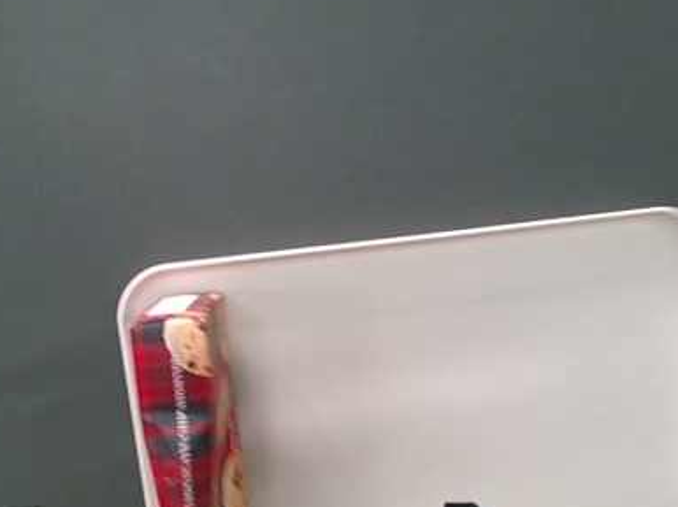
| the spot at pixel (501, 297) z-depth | 41.6 centimeters |
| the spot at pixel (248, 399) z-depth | 40.3 centimeters |
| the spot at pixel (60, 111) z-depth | 38.2 centimeters |
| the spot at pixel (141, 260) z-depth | 39.3 centimeters |
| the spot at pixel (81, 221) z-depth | 38.9 centimeters |
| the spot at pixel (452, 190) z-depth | 40.8 centimeters |
